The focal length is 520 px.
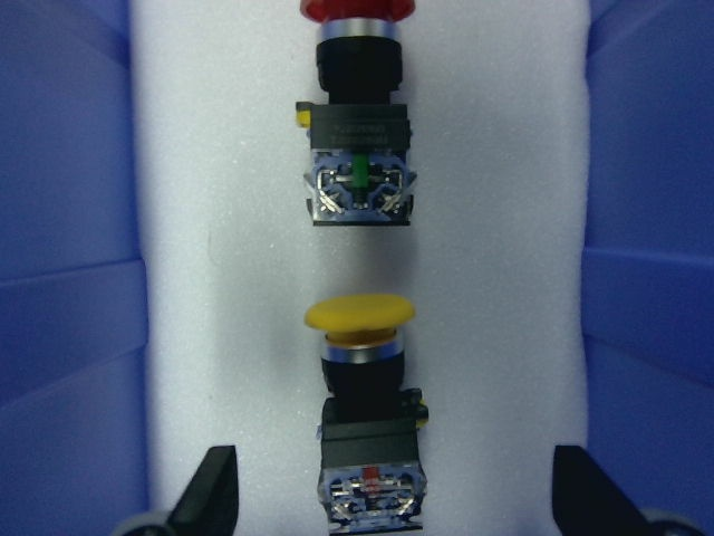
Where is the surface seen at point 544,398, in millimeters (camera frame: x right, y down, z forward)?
(72, 50, 202)

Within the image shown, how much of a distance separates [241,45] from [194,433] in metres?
0.151

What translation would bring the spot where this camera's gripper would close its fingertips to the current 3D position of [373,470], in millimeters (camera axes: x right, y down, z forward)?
(-8, 10, 13)

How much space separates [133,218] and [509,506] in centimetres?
18.4

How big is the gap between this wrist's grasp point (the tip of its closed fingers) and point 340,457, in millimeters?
23

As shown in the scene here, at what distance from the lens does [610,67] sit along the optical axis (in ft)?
0.580

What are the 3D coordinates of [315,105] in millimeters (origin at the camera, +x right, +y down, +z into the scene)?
(-14, -53, 167)

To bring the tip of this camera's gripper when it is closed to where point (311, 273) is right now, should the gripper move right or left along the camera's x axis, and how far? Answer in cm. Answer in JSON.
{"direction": "left", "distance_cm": 3.1}

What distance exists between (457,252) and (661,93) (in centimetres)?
8.4

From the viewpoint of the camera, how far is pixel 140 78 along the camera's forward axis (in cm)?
19.5

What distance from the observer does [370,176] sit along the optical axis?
0.171 meters

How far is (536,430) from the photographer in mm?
203

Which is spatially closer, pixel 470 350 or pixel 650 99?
pixel 650 99

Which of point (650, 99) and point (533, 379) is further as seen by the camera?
point (533, 379)

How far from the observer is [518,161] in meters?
0.197

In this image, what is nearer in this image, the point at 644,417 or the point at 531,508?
the point at 644,417

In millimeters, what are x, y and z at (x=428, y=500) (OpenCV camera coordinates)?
(28, 92, 206)

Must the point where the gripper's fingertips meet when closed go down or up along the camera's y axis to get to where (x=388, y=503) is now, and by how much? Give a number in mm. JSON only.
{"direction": "down", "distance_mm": 22}

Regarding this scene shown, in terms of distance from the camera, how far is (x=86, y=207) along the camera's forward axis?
166mm

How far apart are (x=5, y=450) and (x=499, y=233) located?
16.9 centimetres

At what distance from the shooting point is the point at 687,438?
0.468 ft

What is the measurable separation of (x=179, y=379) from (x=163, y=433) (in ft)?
0.075

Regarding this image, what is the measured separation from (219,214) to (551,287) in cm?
13.1

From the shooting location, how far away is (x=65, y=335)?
15.0 cm

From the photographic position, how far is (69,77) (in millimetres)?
158
